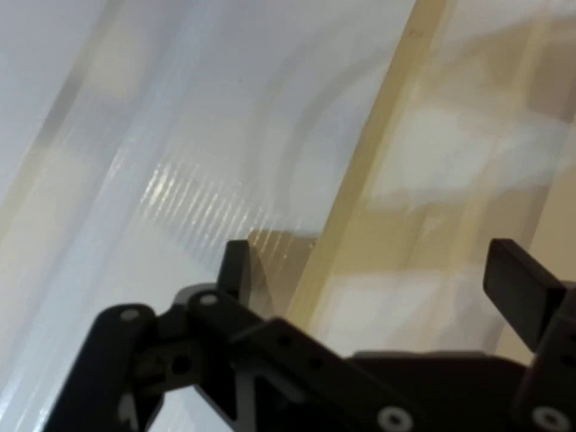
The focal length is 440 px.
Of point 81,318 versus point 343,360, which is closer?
point 343,360

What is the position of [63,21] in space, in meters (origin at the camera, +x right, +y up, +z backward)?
(-0.100, 0.086, -0.196)

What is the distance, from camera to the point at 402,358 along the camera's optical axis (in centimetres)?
9.7

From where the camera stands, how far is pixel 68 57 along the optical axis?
195mm

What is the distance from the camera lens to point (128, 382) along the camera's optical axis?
3.43 inches

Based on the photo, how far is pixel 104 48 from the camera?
197 millimetres

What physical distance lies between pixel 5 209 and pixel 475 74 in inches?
9.57

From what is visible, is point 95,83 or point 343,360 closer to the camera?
point 343,360

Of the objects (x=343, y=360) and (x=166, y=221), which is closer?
(x=343, y=360)

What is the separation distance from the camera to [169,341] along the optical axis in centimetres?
11.0

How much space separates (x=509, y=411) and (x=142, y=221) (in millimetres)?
162

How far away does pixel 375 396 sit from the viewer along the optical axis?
7.4 centimetres

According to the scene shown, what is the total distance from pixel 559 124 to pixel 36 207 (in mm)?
272

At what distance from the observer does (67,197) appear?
0.192 m

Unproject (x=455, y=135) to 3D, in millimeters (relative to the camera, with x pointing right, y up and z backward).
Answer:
(91, 44, -239)

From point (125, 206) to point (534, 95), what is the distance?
8.91 inches

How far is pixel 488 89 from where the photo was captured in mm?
244
